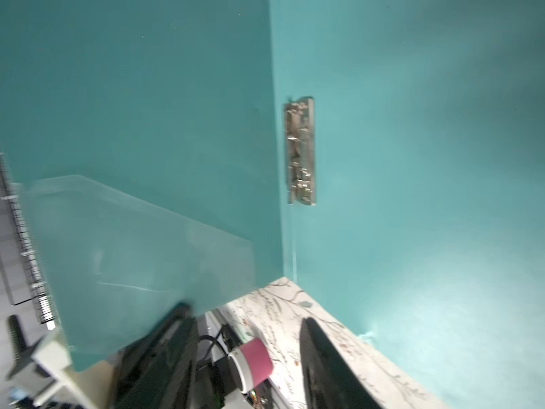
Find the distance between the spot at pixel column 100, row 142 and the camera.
Looking through the camera, the spot at pixel column 100, row 142 is about 160mm away.

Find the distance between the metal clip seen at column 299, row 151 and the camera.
Looking through the camera, the metal clip seen at column 299, row 151 is about 237mm away.

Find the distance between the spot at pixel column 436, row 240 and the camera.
Looking through the camera, the spot at pixel column 436, row 240 is about 159mm away.

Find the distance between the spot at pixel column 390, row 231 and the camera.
Looking through the camera, the spot at pixel column 390, row 231 is about 181mm away.

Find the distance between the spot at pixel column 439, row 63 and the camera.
Looking through the camera, the spot at pixel column 439, row 63 is about 137mm away.

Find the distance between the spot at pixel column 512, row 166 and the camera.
Looking through the camera, the spot at pixel column 512, row 166 is about 125mm away.

